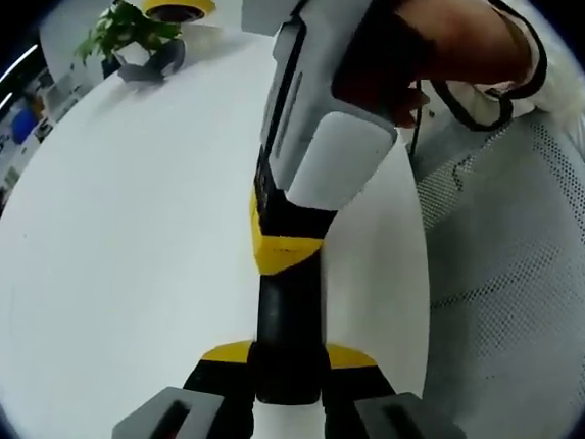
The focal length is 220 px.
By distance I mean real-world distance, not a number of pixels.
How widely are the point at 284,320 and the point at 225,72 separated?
419 mm

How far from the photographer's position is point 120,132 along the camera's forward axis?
24.6 centimetres

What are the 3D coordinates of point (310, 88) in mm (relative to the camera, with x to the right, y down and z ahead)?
(4, -31, 44)

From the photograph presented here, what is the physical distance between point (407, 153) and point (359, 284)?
0.553ft

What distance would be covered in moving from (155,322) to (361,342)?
14.4 cm

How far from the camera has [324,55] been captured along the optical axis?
39 mm

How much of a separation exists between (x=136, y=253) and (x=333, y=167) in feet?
0.57

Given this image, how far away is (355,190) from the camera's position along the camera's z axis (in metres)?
0.06

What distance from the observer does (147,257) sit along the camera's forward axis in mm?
144

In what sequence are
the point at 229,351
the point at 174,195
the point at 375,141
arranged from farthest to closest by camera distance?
the point at 174,195
the point at 229,351
the point at 375,141

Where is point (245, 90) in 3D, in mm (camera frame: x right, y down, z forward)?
(-69, -195, 277)

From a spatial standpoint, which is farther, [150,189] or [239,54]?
[239,54]

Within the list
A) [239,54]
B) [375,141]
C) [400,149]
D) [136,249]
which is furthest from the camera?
[239,54]

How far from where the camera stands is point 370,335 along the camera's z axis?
0.393 feet

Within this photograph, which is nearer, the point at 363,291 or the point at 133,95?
the point at 363,291

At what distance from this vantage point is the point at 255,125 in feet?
0.74

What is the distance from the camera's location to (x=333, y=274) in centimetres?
14.2

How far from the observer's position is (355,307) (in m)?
0.13

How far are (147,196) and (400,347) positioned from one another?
0.25 m

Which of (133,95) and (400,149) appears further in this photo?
(133,95)

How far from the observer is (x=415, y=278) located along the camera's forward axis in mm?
139

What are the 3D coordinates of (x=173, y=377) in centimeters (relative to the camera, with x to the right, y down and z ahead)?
(-8.1, 10.5, 10.0)

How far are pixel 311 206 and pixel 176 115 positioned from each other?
28.8 cm
